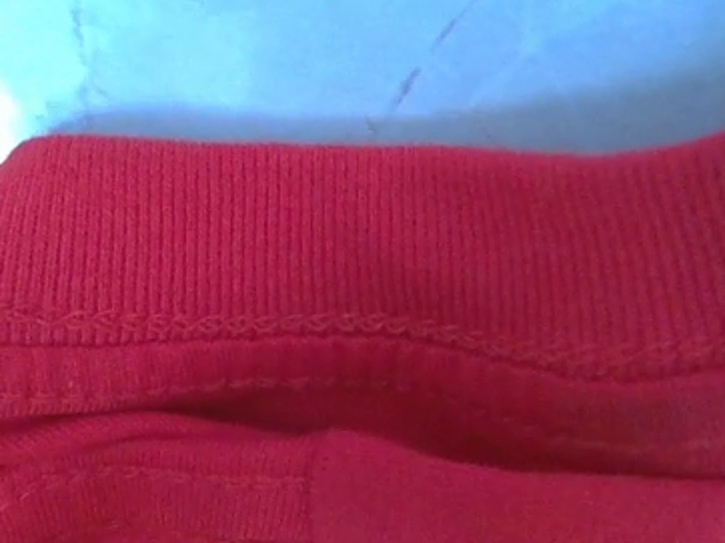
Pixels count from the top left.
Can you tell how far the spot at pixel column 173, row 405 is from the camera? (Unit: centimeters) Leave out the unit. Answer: 7.1
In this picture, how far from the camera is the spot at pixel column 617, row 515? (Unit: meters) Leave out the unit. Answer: 0.074
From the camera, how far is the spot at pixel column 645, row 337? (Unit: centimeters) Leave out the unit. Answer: 7.2
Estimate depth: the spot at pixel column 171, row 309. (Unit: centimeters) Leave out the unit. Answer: 6.9
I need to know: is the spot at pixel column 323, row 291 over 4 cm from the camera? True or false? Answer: True
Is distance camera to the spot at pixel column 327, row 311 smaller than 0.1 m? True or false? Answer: True
